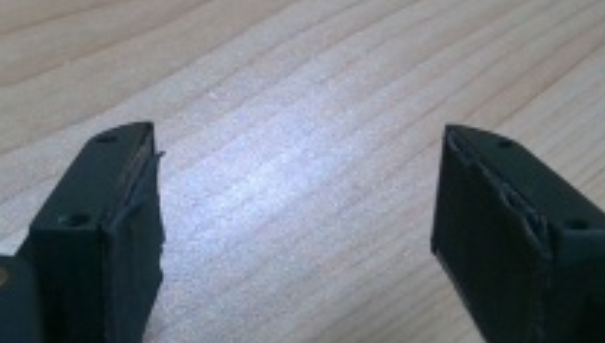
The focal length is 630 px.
closest between the point at column 210, row 289 and the wooden table @ column 341, row 10	the point at column 210, row 289
closest between the point at column 597, row 225 and the point at column 397, row 277	the point at column 597, row 225
closest between the point at column 91, row 265 and the point at column 333, row 260	the point at column 91, row 265
measured depth of the point at column 350, row 24	0.159 meters
the point at column 414, row 170 observed depth	0.144 meters
the point at column 350, row 24 ↔ the point at column 597, row 225 distance	0.097 meters
